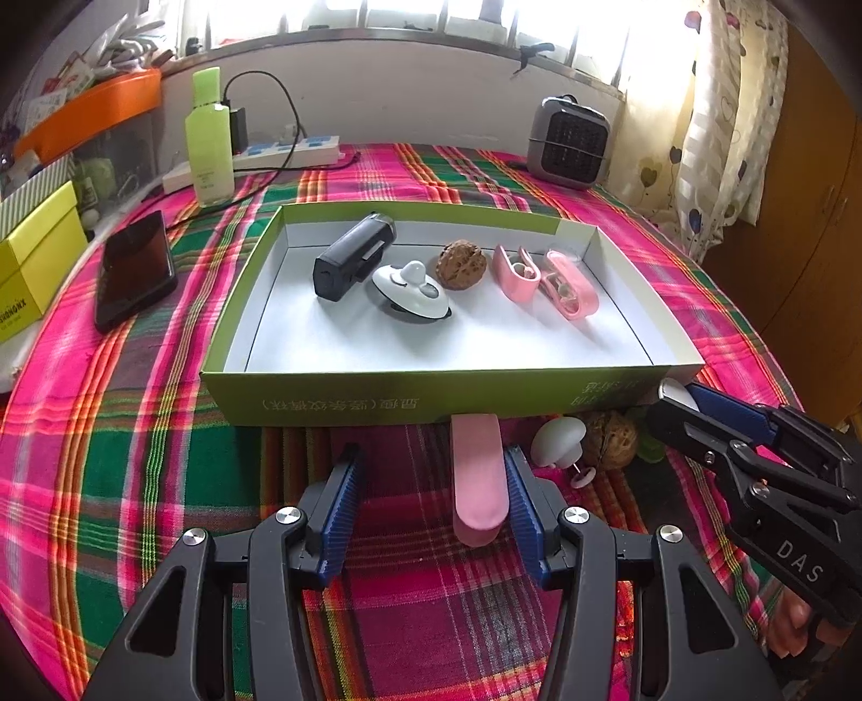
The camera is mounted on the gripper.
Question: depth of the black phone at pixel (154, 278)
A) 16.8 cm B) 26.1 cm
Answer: A) 16.8 cm

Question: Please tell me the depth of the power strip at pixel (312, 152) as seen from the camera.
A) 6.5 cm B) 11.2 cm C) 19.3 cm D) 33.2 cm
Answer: D) 33.2 cm

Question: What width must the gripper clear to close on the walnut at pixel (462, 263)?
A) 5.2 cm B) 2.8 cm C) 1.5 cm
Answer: B) 2.8 cm

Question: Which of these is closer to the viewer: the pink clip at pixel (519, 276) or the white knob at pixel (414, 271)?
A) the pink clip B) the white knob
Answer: B) the white knob

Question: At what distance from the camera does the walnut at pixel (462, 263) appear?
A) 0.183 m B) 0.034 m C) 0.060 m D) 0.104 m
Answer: A) 0.183 m

